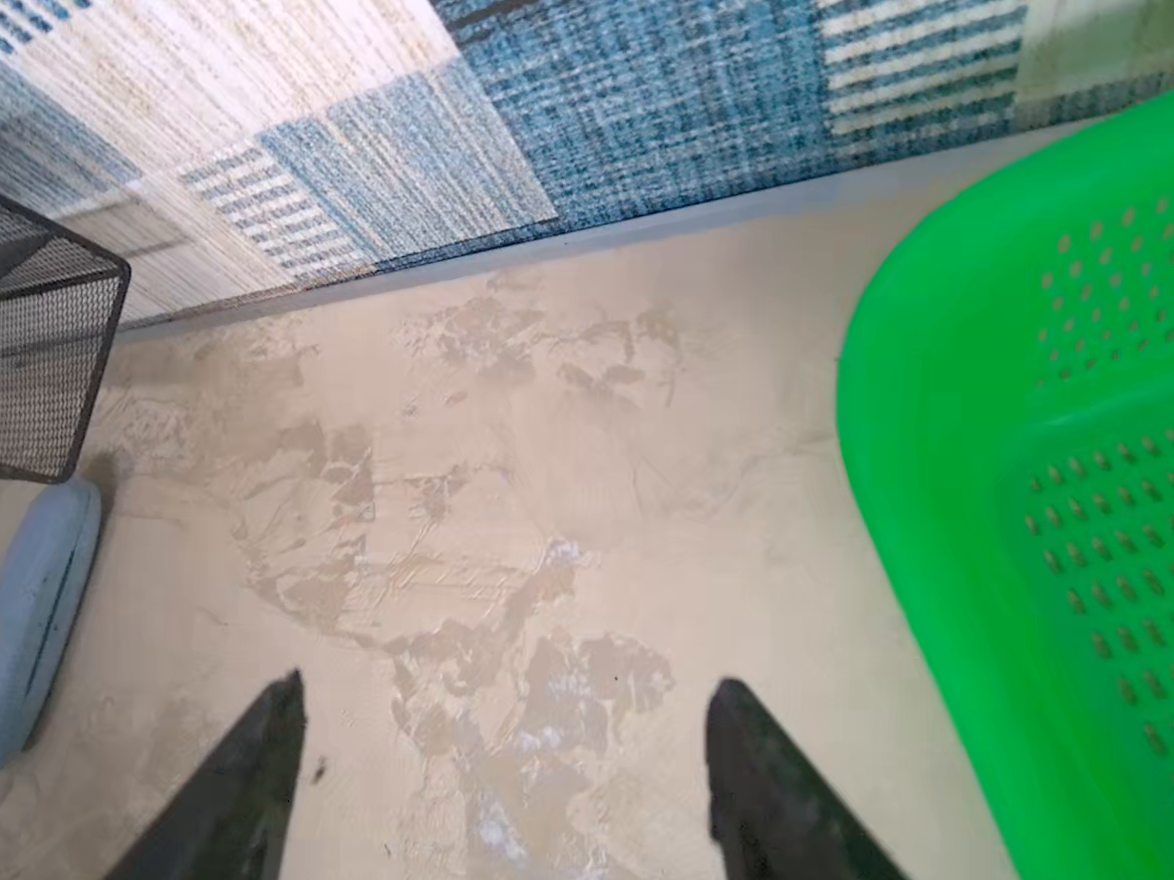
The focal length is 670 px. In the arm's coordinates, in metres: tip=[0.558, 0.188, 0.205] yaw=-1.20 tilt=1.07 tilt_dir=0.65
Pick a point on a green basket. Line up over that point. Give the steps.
Green basket: at (1156, 374)
Where the gripper would land: (740, 752)
Gap right in the picture: about 0.151 m
Gap up in the picture: about 0.097 m
Picture right, in the arm's axes = (cos(yaw), sin(yaw)) = (cos(-1.20), sin(-1.20)) = (0.362, -0.932)
Picture up, in the arm's axes = (-sin(yaw), cos(yaw)) = (0.932, 0.362)
Move = gap right * picture right + gap up * picture up = 0.151 * (0.362, -0.932) + 0.097 * (0.932, 0.362) = (0.145, -0.106) m
Goal = tip + move = (0.558, 0.188) + (0.145, -0.106) = (0.703, 0.082) m
Length of the move = sqrt(0.145^2 + (-0.106)^2) = 0.180 m
Lined up before the move (within 0.02 m)? 0.180 >= 0.02, so no
